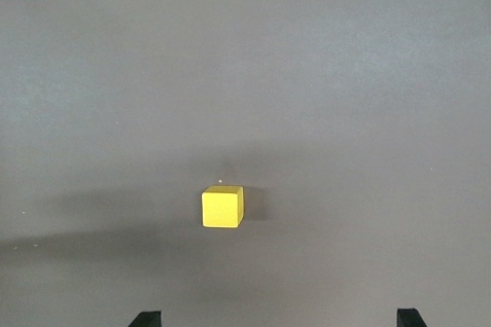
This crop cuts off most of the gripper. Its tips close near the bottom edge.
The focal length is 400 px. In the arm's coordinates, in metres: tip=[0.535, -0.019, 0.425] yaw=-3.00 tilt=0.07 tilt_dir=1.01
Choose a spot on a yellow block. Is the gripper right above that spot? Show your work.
Yellow block: pixel (222, 202)
Spot straight below the gripper: (309, 163)
Offset right in the picture ≈ -0.117 m
Offset up in the picture ≈ -0.044 m
Picture right, in the arm's axes = (cos(yaw), sin(yaw)) = (cos(-3.00), sin(-3.00)) = (-0.990, -0.141)
Picture up, in the arm's axes = (-sin(yaw), cos(yaw)) = (0.141, -0.990)
Move = offset right · picture right + offset up · picture up = -0.117 · (-0.990, -0.141) + (-0.044) · (0.141, -0.990) = (0.110, 0.060) m
Goal = tip + move = (0.535, -0.019) + (0.110, 0.060) = (0.645, 0.041) m
Distance to move = √(0.110² + 0.060²) = 0.125 m
Lined up (within 0.02 m)? 0.125 ≥ 0.02, so no
